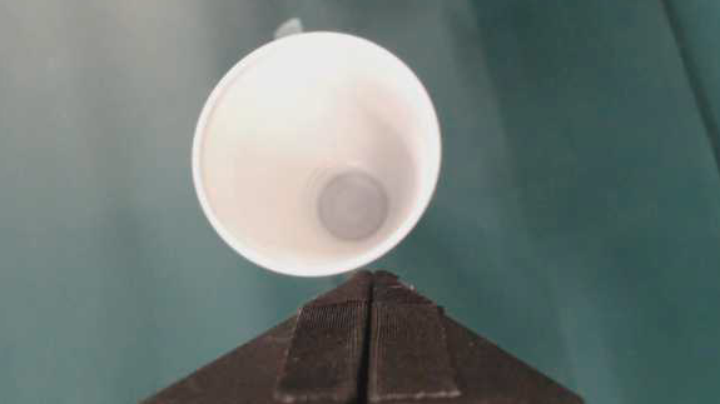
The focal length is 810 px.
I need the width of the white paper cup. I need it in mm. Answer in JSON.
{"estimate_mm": 80}
